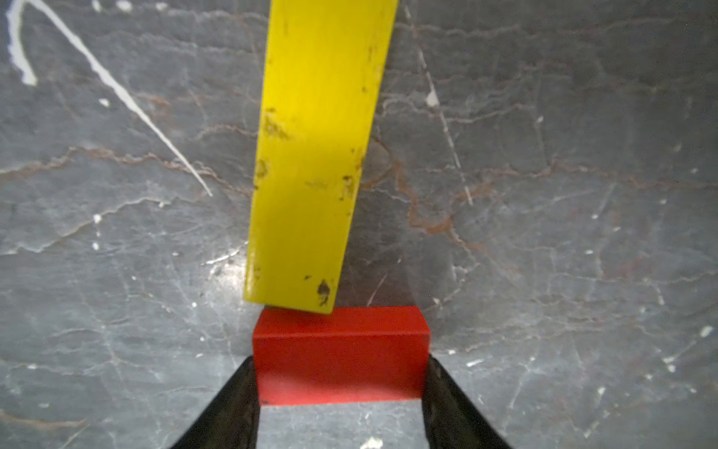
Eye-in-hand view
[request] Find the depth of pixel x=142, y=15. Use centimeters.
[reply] 6.7
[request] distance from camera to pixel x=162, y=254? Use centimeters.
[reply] 8.7
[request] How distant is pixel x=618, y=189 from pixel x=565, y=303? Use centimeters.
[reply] 4.4
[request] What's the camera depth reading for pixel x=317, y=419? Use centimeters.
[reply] 11.3
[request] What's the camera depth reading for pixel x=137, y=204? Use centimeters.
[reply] 8.1
